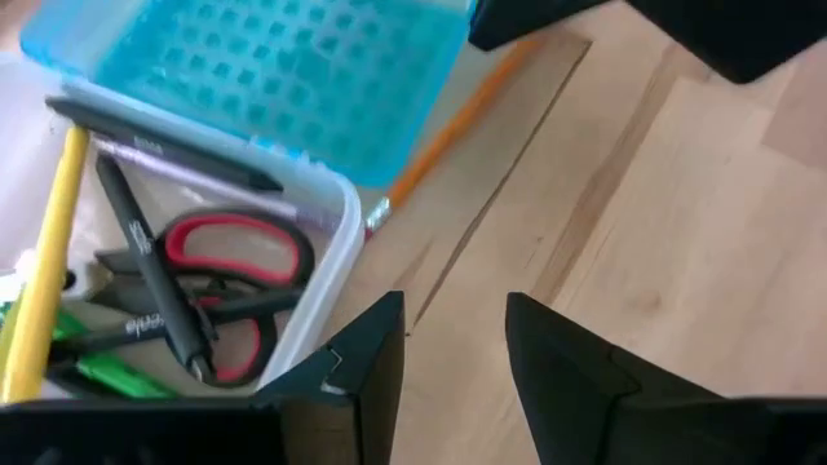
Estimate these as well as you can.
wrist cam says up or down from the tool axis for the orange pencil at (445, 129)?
up
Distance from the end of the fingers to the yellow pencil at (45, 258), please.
18.7 centimetres
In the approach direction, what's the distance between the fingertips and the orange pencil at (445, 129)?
12.1 centimetres
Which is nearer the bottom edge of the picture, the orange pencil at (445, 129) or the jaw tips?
the jaw tips
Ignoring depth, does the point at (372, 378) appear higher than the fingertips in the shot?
no
